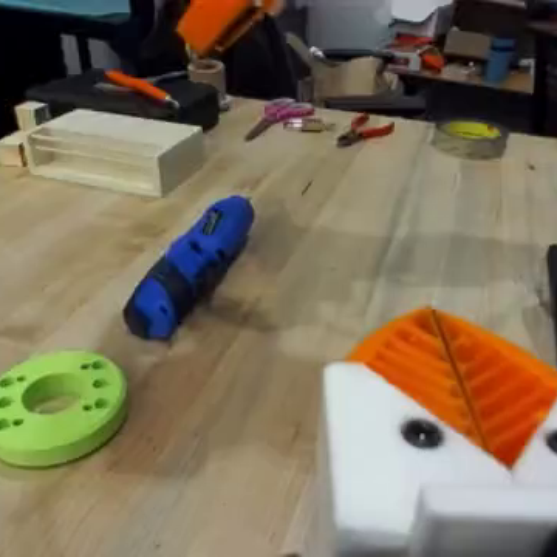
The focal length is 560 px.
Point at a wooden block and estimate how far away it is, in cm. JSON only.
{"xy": [124, 153], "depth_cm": 64.8}
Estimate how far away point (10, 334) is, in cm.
43.6
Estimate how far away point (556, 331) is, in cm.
46.1
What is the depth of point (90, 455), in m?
0.343
